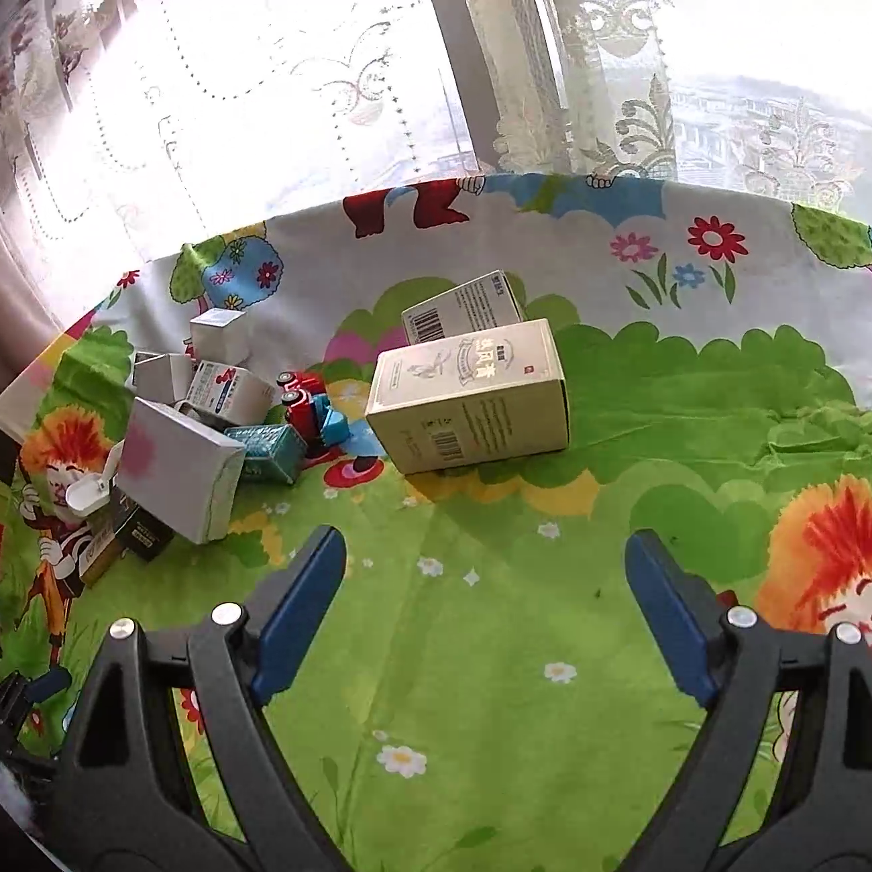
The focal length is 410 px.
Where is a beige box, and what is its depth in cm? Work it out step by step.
Pixel: (474, 403)
Endpoints: (366, 414), (564, 381)
Apparent span = sqrt((564 - 366)**2 + (414 - 381)**2) = 201 px
True span ~ 9.6 cm
Depth = focal length * true span / apparent span = 410 * 9.6 / 201 = 19.6 cm
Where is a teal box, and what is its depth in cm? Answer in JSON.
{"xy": [266, 450], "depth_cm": 23.0}
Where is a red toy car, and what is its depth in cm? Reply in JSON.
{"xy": [303, 400], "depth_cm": 25.2}
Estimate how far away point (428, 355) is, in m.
0.214
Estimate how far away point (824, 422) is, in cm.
17.7
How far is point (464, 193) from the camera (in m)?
0.275
